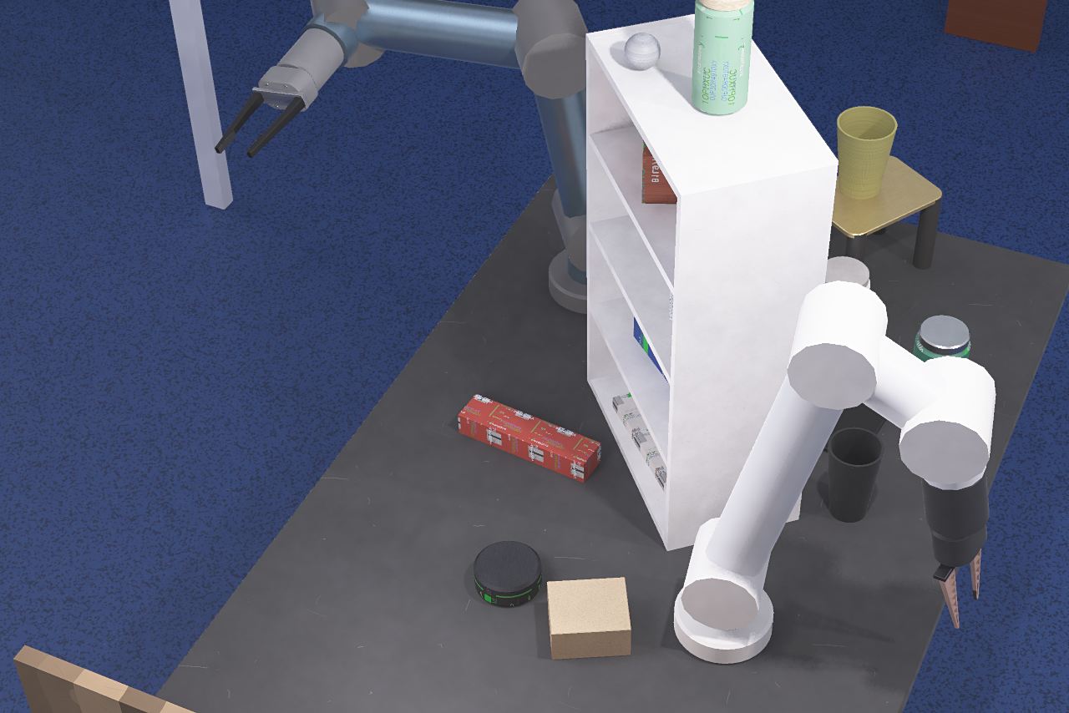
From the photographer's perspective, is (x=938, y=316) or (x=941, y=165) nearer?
(x=938, y=316)

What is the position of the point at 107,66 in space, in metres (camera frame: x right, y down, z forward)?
(-1.076, -0.731, 4.641)

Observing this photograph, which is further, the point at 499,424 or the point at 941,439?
the point at 499,424

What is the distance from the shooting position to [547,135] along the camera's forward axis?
99.38 inches

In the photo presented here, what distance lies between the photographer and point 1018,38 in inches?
180.46

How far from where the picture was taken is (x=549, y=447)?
2.446m

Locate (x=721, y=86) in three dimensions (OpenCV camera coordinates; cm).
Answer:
(20.7, -30.0, 204.5)

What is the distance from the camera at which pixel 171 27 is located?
477.0 centimetres

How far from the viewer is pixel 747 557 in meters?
2.116

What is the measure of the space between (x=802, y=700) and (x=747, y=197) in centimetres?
61.2

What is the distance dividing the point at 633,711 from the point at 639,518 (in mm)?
309

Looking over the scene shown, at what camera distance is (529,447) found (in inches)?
96.79

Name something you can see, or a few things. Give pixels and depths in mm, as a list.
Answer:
- can (508, 573): 2286 mm
- box (529, 437): 2461 mm

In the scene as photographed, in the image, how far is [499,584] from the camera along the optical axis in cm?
227.4

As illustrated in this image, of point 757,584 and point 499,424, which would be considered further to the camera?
point 499,424

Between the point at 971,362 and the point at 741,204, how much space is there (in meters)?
0.299

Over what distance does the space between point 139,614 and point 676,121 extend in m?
1.686

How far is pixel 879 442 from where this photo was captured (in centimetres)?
233.3
